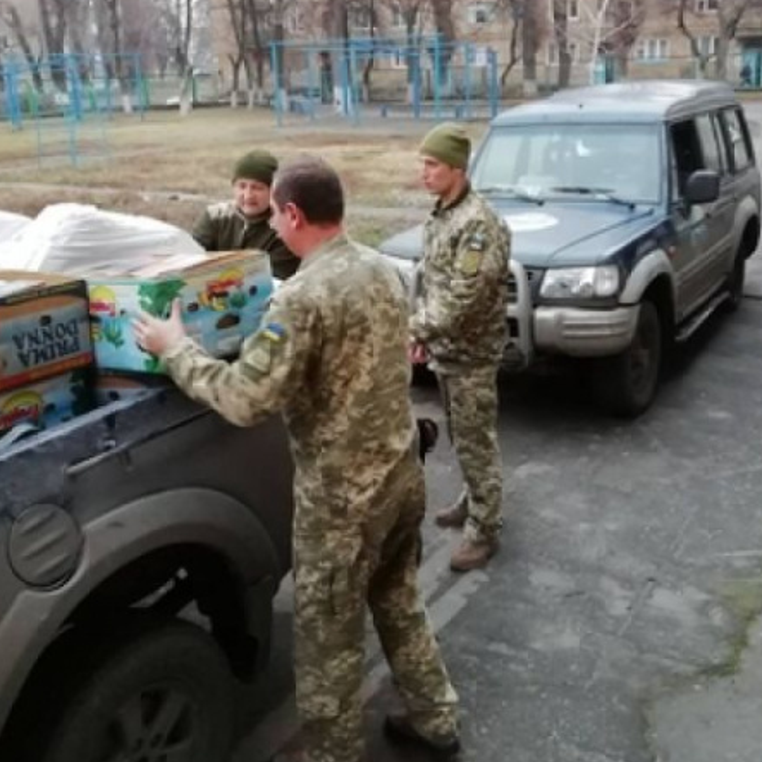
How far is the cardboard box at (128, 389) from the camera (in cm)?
247.1
